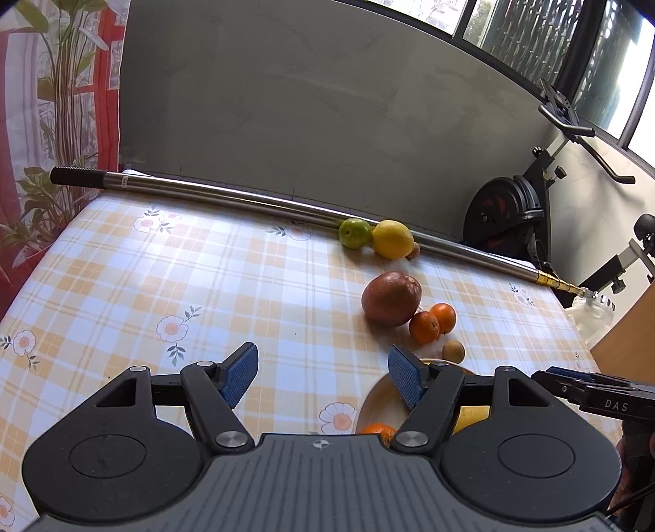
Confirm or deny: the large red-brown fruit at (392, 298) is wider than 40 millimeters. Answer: Yep.
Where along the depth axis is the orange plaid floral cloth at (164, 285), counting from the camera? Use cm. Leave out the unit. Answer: 30.1
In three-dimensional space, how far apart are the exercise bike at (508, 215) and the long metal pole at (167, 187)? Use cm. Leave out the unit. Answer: 130.8
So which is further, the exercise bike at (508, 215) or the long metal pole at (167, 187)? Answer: exercise bike
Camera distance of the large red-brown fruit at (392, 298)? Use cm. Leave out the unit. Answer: 32.0
